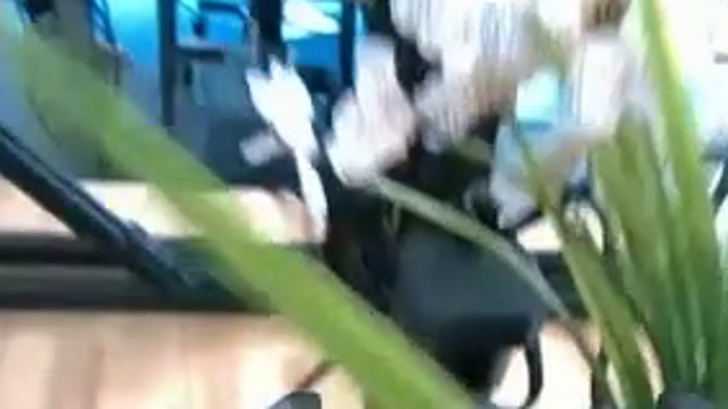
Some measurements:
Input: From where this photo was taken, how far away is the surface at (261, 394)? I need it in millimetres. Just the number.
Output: 541
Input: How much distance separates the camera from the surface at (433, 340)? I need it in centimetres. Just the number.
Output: 32.4
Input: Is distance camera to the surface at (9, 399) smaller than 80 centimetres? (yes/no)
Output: yes
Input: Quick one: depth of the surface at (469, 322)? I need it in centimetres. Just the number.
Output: 32.1
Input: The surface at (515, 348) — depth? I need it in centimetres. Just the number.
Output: 33.5
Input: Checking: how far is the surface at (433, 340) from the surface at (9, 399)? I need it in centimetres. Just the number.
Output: 31.9
